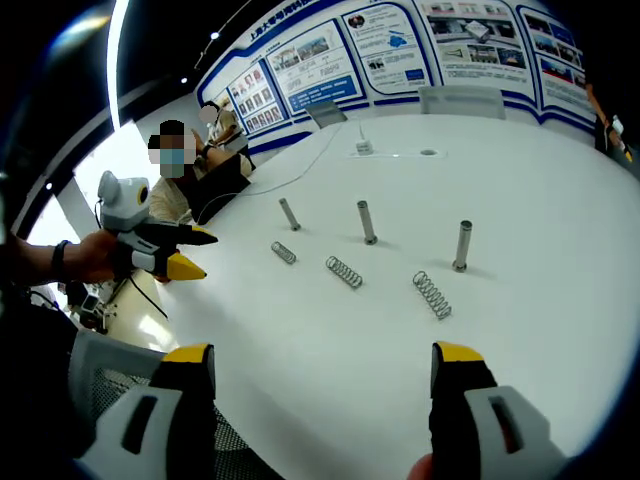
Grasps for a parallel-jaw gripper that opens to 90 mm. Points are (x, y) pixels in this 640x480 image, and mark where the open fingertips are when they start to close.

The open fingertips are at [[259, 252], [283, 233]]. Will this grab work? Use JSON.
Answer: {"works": false, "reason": "misses"}

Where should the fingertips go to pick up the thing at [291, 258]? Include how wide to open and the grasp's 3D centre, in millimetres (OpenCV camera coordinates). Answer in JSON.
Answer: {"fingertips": [[264, 261], [296, 241]], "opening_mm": 58, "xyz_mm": [-65, 6, 313]}

